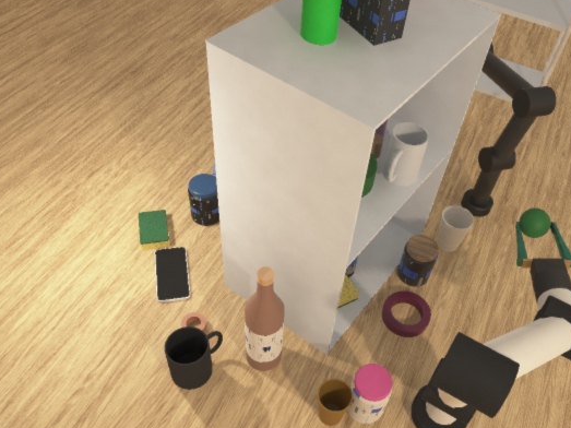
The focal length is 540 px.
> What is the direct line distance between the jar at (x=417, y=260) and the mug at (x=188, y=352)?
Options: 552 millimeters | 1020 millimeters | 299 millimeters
552 millimeters
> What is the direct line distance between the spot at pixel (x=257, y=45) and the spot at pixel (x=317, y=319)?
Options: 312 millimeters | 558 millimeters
558 millimeters
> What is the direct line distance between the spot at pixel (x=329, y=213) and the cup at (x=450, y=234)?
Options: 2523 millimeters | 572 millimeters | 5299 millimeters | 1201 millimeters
572 millimeters
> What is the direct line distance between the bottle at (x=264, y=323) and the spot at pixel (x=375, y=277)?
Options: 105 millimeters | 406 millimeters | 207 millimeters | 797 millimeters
406 millimeters
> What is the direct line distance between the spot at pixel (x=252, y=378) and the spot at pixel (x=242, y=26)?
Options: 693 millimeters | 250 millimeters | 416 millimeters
693 millimeters
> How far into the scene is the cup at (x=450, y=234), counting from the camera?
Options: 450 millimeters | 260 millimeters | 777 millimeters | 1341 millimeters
1341 millimeters
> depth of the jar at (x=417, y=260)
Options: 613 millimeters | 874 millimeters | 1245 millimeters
1245 millimeters
